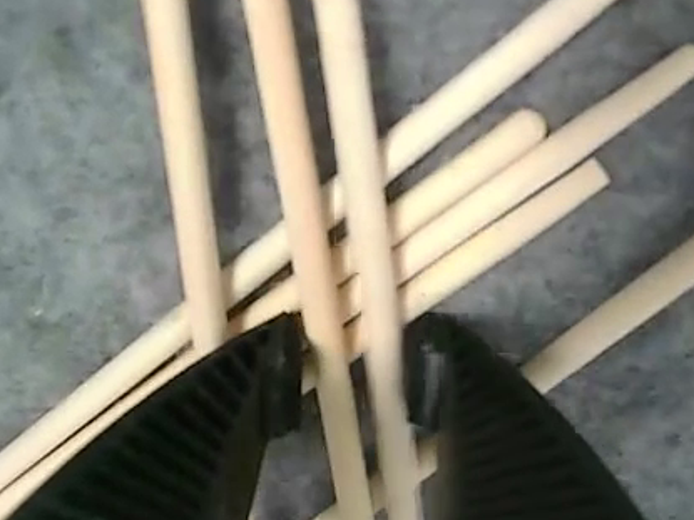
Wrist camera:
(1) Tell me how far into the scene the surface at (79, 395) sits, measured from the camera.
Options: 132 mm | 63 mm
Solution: 132 mm
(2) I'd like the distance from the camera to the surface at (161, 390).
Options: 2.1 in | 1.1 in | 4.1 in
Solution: 4.1 in
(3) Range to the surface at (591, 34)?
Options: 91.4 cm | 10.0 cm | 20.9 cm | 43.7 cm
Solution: 10.0 cm
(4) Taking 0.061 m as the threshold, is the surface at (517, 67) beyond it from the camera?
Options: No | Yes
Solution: Yes
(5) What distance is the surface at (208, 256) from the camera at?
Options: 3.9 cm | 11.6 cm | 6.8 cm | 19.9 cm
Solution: 11.6 cm
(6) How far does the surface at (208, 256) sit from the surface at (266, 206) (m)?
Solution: 0.012 m
